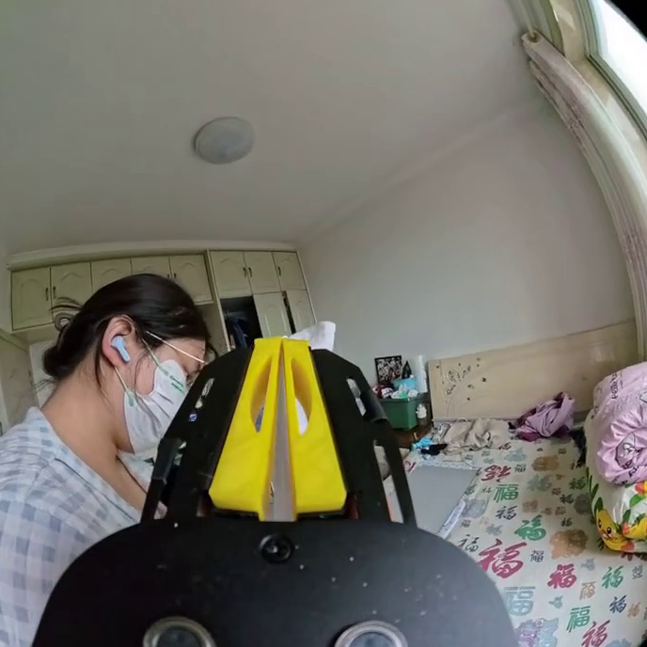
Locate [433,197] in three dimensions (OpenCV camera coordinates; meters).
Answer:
(1.275, -1.419, 2.714)

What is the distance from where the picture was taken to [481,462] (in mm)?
1853

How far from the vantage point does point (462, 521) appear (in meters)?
1.29

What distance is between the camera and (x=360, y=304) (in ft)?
11.65

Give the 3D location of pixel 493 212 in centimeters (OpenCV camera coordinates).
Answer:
(177.3, -115.1, 233.7)

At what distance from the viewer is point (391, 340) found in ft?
10.89

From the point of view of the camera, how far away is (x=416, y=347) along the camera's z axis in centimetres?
312.1

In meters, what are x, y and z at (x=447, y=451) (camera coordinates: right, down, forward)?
(1.211, 1.168, 2.198)

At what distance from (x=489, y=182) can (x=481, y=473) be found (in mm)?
2697

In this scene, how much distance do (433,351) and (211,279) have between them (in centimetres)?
283.3

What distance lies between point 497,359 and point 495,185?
1775 millimetres

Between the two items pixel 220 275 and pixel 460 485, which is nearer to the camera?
pixel 460 485

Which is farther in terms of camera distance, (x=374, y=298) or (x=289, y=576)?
(x=374, y=298)

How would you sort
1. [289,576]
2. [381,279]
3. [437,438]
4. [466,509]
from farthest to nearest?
[381,279] → [437,438] → [466,509] → [289,576]

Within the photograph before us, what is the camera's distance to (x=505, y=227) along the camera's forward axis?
2288 millimetres

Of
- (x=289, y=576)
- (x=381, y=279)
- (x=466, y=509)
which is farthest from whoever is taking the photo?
(x=381, y=279)

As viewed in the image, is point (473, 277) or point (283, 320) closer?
point (473, 277)

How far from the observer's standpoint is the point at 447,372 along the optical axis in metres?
2.85

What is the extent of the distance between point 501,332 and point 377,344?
1544mm

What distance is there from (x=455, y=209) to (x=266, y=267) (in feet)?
8.30

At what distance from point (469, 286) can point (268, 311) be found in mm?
2534

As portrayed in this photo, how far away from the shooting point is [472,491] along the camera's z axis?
1.54 metres

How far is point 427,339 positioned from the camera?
3016 millimetres
